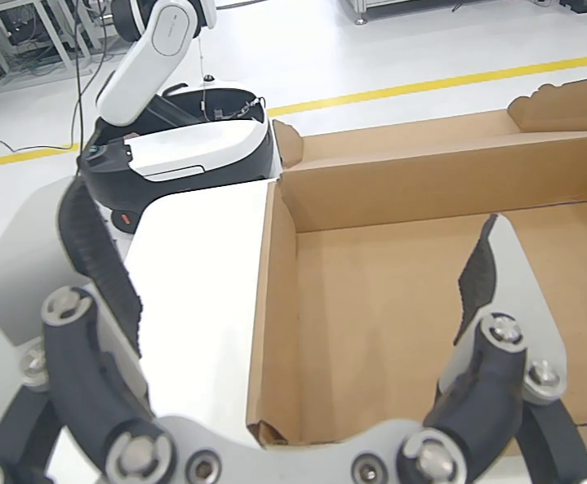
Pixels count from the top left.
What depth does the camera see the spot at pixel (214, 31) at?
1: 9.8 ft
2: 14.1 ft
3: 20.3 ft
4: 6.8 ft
1
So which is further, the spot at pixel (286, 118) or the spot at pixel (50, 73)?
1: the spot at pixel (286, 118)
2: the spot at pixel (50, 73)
2
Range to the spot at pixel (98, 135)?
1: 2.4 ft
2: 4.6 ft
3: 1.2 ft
2
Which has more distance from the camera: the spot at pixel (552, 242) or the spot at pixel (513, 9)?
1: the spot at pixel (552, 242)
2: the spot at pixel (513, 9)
2
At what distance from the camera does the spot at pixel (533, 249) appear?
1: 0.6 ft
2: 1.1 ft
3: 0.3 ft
2
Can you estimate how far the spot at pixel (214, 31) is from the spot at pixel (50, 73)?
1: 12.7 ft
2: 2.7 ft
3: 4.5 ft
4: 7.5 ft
3
